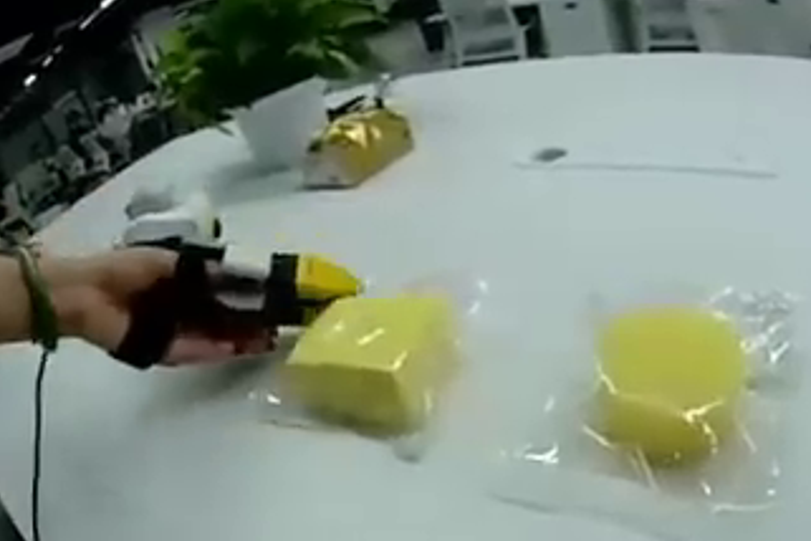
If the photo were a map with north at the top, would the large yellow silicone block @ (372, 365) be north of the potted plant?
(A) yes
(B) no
(B)
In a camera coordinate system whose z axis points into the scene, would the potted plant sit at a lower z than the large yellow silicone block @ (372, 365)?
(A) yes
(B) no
(B)
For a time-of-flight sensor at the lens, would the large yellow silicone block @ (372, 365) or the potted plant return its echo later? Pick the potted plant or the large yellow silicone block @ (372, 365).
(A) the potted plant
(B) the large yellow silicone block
(A)
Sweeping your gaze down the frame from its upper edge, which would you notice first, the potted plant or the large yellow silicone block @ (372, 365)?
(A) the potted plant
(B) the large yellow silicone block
(A)
